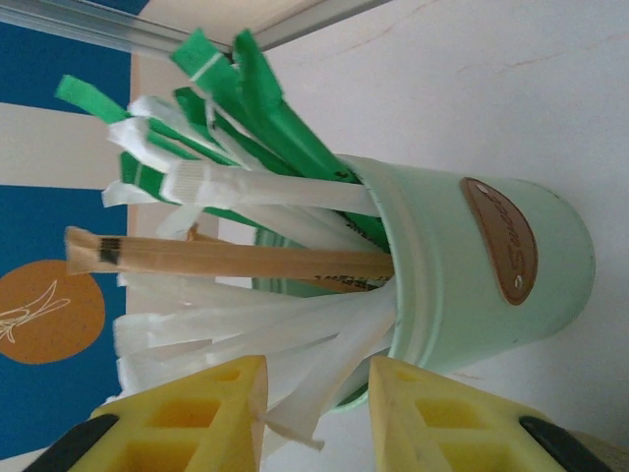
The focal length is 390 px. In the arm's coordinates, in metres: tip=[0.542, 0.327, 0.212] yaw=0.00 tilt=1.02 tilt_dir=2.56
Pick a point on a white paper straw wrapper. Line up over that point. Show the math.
White paper straw wrapper: at (314, 387)
Going straight down, the gripper lands at: (601, 304)
Gap right in the image ≈ -0.010 m
Gap up in the image ≈ -0.008 m
Image right, in the arm's axes = (cos(yaw), sin(yaw)) = (cos(0.00), sin(0.00)) = (1.000, 0.000)
Image up, in the arm's axes = (-sin(yaw), cos(yaw)) = (0.000, 1.000)
Move = gap right · image right + gap up · image up = -0.010 · (1.000, 0.000) + (-0.008) · (0.000, 1.000) = (-0.010, -0.008) m
New position = tip + move = (0.542, 0.327) + (-0.010, -0.008) = (0.532, 0.319) m
Length of the move = √((-0.010)² + (-0.008)²) = 0.013 m
Lined up to begin with (within 0.02 m)? 0.013 < 0.02, so yes
